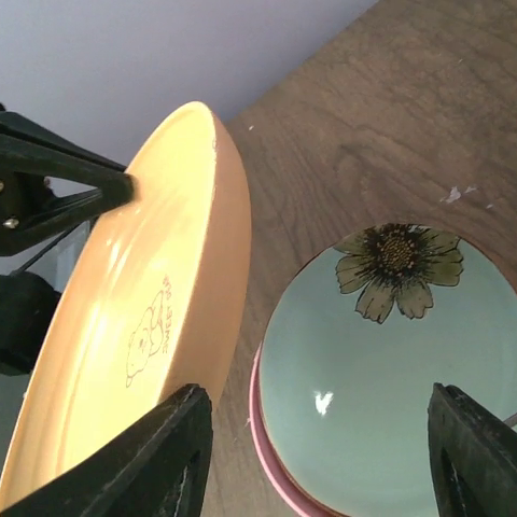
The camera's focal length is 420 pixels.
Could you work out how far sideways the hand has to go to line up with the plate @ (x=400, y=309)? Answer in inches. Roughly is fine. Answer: Right: 2 inches
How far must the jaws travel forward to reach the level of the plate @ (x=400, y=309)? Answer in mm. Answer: 186 millimetres
